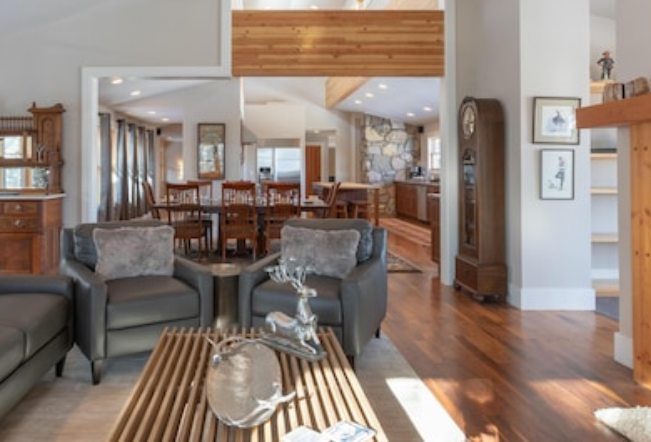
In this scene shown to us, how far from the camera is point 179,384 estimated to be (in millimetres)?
1857

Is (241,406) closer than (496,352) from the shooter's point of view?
Yes

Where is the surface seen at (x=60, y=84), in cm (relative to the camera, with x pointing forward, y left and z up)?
(500, 288, 149)

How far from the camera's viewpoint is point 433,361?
3.38 m

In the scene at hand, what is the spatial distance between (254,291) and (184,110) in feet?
23.6

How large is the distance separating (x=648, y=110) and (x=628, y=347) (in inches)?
58.3

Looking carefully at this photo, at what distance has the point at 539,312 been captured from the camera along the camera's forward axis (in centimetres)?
462

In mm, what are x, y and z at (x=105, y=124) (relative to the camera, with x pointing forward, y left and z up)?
(8613, 4033, 1775)

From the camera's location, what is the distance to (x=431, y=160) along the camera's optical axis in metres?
12.3

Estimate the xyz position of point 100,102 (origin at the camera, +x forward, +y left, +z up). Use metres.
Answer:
(8.53, 4.10, 2.16)

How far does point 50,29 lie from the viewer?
492cm

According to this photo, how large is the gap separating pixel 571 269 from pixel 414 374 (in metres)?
2.32

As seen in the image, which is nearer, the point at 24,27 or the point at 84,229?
the point at 84,229

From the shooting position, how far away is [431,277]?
5.81m

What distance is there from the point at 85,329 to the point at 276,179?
940 cm

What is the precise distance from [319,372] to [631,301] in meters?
2.32

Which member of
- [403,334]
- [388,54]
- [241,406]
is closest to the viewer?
[241,406]

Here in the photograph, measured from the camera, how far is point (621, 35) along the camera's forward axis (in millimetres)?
3398

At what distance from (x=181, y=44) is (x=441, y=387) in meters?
4.20

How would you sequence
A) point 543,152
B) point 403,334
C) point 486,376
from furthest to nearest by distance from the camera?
1. point 543,152
2. point 403,334
3. point 486,376

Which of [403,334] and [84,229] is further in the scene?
[403,334]

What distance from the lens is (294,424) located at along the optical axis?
5.32 ft

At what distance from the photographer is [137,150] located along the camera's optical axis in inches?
431
